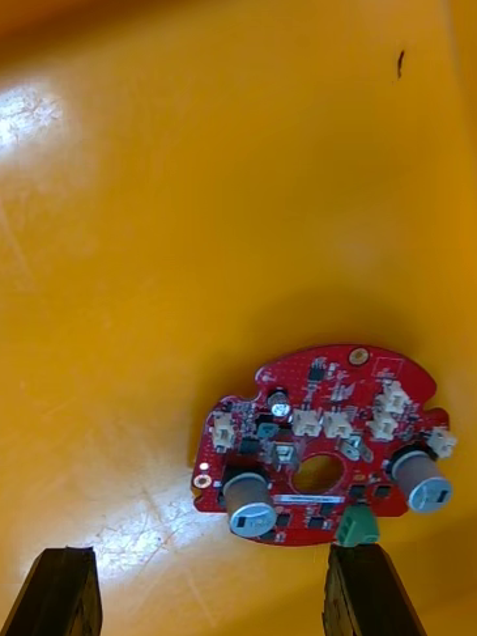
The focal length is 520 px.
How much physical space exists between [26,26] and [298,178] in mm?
87

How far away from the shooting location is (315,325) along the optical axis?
17.9 centimetres

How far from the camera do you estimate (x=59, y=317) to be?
16.0 cm

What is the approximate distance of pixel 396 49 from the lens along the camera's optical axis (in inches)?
6.20

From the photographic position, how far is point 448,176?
173mm

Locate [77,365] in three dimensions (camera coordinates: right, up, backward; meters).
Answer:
(-0.053, -0.016, -0.166)

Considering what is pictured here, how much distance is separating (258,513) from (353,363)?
0.06m

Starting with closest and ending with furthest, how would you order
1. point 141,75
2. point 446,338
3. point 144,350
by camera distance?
1. point 141,75
2. point 144,350
3. point 446,338

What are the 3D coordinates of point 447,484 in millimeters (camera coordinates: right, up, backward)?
(72, -57, -178)

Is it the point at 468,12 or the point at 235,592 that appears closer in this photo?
the point at 468,12

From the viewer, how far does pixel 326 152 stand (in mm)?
162

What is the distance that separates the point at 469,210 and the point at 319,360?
0.07 m

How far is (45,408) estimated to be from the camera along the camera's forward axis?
0.17m

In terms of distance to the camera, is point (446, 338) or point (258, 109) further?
point (446, 338)

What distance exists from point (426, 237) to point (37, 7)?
0.443 ft

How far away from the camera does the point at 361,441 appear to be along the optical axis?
0.18 m

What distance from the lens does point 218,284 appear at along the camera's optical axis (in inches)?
6.59

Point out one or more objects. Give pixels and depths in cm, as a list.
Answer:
- round red circuit board (322,444): 18.1 cm
